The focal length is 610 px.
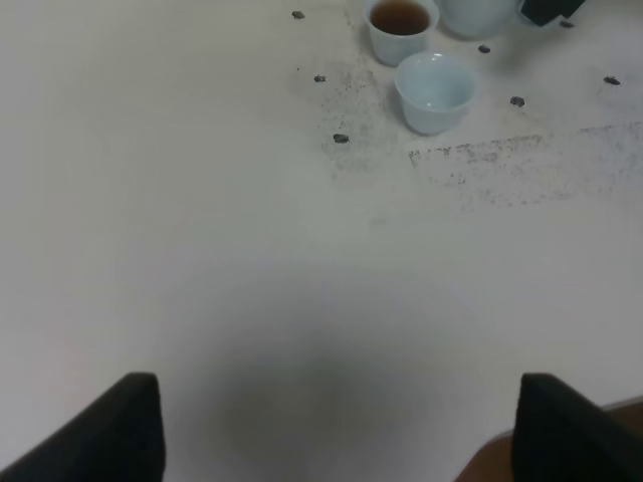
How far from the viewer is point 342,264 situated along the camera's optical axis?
36.2 centimetres

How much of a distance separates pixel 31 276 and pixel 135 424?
28.8cm

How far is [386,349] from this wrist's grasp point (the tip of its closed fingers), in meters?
0.211

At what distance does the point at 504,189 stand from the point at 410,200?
6.3 cm

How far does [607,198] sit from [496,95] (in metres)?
0.111

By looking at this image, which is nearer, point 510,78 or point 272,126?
point 272,126

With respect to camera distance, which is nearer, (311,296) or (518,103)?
(311,296)

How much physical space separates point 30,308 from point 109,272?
0.045m

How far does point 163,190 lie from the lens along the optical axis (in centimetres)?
39.3

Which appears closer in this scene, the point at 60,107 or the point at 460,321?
the point at 460,321

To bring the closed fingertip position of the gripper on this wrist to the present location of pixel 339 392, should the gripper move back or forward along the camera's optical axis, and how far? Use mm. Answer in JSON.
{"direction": "forward", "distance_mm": 193}

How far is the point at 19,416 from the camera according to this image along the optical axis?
1.002 feet

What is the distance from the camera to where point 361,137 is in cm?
42.3

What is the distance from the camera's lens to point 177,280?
354mm

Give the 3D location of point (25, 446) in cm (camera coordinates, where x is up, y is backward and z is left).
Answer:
(-9.8, -29.8, 14.6)

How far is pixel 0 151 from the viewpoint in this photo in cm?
41.1

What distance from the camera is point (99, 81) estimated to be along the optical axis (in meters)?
0.452

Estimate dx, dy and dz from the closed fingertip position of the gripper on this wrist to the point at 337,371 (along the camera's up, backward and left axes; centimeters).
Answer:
(-3.7, -20.0, -0.2)

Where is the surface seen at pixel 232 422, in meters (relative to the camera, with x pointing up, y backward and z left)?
(-0.089, -0.307, 0.047)

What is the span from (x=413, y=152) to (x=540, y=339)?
15.1 cm

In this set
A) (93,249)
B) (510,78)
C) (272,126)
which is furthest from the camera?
(510,78)

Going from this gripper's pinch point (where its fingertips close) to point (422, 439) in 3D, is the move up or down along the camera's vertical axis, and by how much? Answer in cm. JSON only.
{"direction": "down", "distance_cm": 6.7}

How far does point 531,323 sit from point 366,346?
9.5 centimetres

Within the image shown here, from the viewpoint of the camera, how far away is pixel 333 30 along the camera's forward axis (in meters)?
0.489

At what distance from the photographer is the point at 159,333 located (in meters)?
0.334

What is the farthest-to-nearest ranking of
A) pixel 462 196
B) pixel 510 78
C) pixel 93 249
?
pixel 510 78
pixel 462 196
pixel 93 249

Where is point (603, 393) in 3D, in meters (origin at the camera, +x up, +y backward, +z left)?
(-0.077, -0.321, -0.144)
